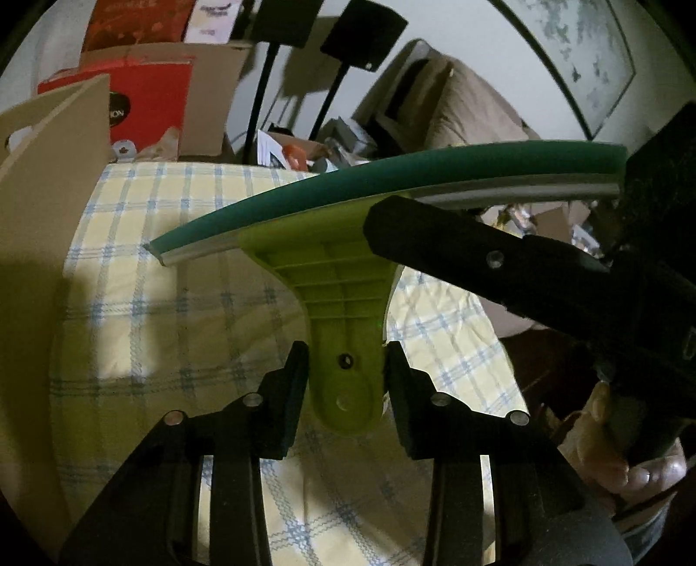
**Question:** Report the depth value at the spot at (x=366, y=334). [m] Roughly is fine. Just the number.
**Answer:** 0.10

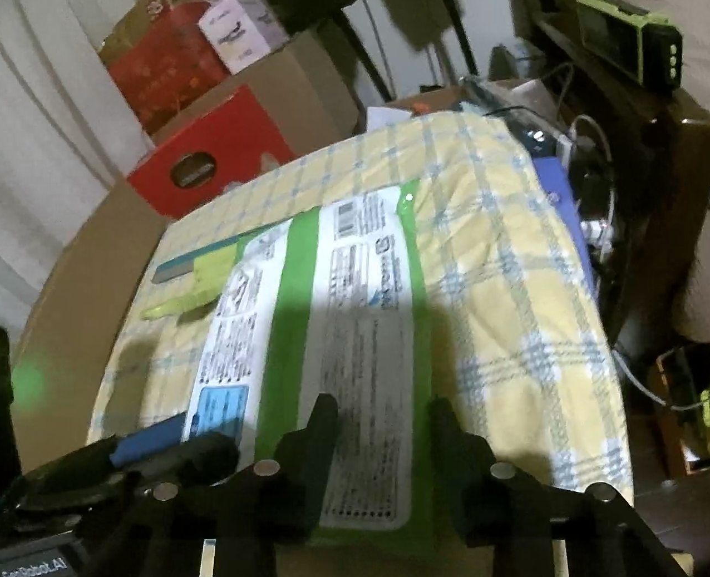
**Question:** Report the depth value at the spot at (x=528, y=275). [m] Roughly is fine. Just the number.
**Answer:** 0.14

